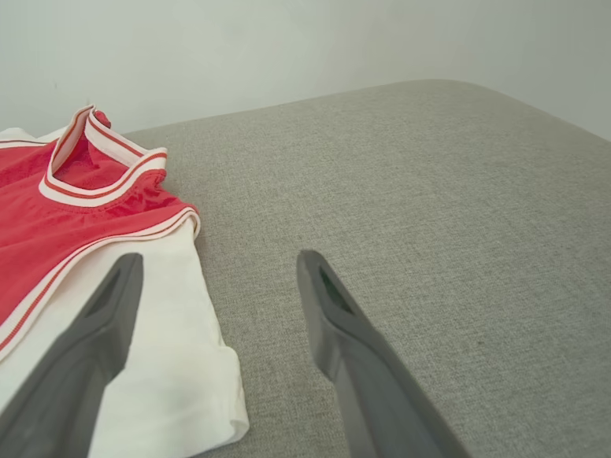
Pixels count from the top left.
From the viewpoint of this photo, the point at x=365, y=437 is 0.070 m away.
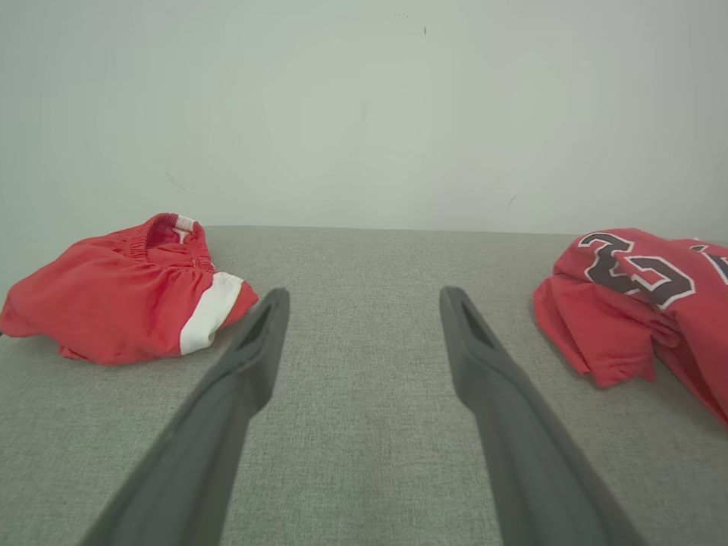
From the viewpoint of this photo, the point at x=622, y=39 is 0.552 m away.
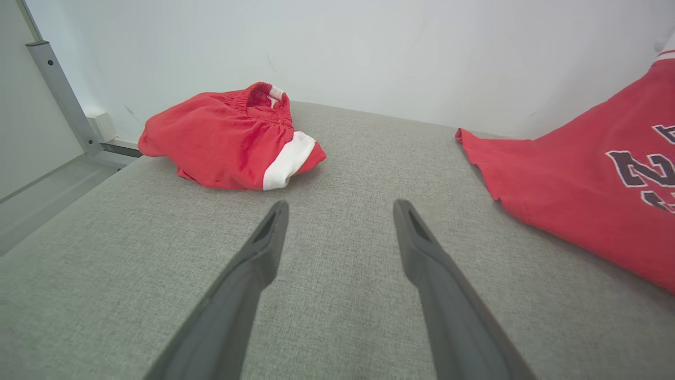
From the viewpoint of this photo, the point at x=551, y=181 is 0.230 m away.
